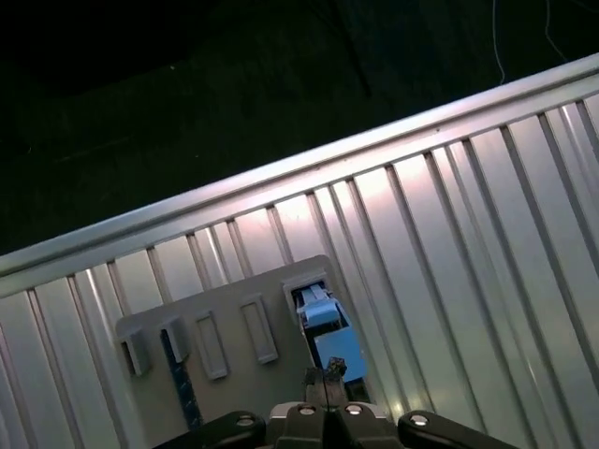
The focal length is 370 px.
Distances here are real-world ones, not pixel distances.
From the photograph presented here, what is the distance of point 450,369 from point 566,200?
0.644 feet

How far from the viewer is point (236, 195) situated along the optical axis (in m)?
0.35

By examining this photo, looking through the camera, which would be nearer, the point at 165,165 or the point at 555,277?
the point at 555,277

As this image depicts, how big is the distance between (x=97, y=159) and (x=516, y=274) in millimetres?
1185

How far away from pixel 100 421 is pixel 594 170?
0.52 meters

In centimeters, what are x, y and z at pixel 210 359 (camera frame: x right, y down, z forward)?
(-7.7, 11.4, 32.5)

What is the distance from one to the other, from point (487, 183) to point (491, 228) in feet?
0.14

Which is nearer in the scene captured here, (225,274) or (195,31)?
(225,274)

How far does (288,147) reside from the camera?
1.16 metres

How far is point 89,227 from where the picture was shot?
0.34 metres

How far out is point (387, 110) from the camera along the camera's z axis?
118.1 centimetres

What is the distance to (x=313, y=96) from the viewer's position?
3.849 feet

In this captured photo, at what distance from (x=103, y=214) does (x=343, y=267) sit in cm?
103.3

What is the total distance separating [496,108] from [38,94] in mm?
1324

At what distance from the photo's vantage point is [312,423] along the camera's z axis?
0.11 meters

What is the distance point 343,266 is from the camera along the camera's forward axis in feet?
1.14

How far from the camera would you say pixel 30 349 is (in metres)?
0.34

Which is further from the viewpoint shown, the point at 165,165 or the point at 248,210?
the point at 165,165

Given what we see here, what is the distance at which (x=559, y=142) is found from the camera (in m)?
0.35

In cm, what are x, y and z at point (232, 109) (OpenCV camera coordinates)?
(-20.6, -37.7, 116.4)

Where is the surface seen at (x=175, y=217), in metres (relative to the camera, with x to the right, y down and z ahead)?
(-0.116, -0.012, 0.352)
